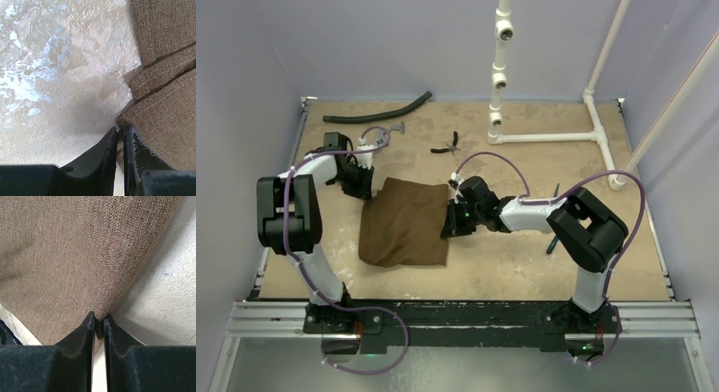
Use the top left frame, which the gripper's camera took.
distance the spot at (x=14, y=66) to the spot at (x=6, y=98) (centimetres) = 2
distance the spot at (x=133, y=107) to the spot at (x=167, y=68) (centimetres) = 4
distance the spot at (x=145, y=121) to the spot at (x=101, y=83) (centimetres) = 4
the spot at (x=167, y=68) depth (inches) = 5
